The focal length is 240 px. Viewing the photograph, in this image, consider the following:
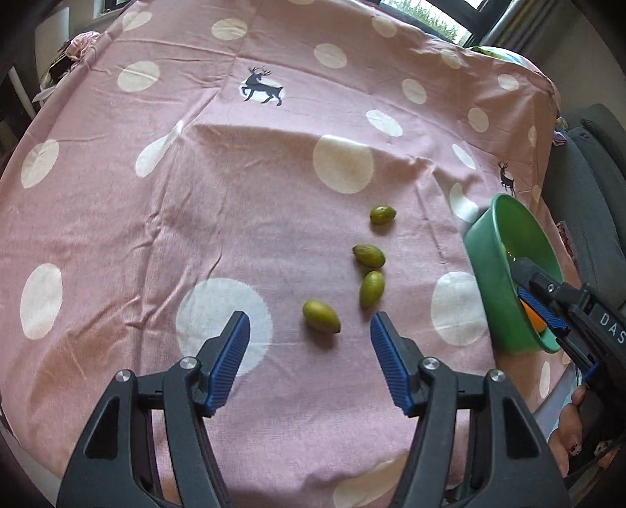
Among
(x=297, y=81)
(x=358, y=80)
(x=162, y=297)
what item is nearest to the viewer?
(x=162, y=297)

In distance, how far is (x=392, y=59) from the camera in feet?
1.22

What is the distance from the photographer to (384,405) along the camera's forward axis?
150 mm

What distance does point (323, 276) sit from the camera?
7.40 inches

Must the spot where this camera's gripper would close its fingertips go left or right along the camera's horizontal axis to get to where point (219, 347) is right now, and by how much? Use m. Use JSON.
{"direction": "left", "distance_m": 0.037}

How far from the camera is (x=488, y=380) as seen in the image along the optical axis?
6.0 centimetres

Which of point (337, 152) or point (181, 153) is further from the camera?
point (337, 152)

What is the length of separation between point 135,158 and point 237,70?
21.7 cm

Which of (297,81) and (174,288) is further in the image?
(297,81)

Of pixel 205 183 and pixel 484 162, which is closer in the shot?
pixel 205 183

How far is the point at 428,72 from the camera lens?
39.6cm

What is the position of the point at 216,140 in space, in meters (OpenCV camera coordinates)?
(-0.089, -0.106, 0.189)

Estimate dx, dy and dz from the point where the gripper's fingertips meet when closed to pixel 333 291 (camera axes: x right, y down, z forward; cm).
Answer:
(1.6, -0.7, 5.4)

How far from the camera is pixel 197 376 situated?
0.229 ft

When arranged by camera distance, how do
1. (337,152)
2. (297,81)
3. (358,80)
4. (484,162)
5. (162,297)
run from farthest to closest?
1. (484,162)
2. (358,80)
3. (297,81)
4. (337,152)
5. (162,297)

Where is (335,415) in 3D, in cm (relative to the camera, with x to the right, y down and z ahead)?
(1.5, 11.1, 13.9)

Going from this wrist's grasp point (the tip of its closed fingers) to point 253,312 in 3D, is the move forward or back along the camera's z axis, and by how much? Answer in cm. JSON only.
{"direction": "forward", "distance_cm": 2.9}

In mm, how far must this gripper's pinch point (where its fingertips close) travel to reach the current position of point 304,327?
39

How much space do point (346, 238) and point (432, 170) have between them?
150 mm

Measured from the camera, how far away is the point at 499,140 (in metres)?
0.43

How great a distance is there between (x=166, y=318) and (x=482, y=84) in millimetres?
788

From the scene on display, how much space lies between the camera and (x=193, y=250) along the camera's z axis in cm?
15.8

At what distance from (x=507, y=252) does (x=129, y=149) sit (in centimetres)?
50.6

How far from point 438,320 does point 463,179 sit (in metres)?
0.25

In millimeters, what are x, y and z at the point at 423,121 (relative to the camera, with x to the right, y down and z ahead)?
(220, -269, 390)

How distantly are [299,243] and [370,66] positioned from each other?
1.417 feet

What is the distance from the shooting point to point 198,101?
0.748 feet
